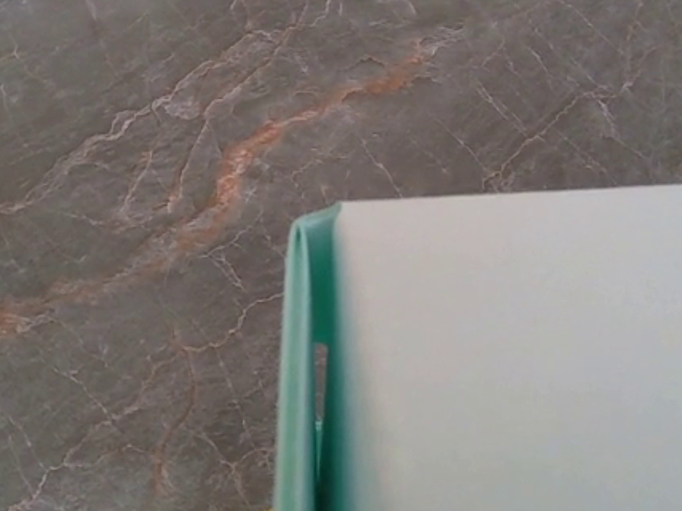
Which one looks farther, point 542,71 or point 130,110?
point 542,71

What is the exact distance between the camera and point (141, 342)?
17.0 cm

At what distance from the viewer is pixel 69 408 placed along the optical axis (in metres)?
0.16

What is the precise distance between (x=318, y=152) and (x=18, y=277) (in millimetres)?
94

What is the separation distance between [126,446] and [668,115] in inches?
8.04

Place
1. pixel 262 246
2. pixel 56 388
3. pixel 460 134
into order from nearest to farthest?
pixel 56 388 < pixel 262 246 < pixel 460 134

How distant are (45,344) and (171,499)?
0.177 feet

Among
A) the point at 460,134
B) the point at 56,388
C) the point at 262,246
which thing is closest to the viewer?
the point at 56,388

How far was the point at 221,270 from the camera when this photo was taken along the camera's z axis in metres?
0.18

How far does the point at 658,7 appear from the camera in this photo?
234mm

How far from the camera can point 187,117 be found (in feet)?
0.63

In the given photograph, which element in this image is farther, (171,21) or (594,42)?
(594,42)

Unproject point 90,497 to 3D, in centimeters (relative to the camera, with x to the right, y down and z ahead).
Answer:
(-6.6, 6.3, 15.7)

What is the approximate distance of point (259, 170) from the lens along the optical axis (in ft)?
0.62

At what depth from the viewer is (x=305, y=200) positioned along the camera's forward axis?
190mm

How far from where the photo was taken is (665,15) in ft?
0.77

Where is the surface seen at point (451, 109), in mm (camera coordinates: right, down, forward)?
(35, -47, 207)

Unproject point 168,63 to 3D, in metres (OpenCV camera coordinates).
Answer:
(-0.053, -0.059, 0.195)

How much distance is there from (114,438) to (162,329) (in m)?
0.03

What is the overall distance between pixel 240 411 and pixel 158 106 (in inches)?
3.70

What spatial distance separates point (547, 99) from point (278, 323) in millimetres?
117

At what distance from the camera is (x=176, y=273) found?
177 mm

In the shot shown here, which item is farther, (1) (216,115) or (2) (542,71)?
(2) (542,71)
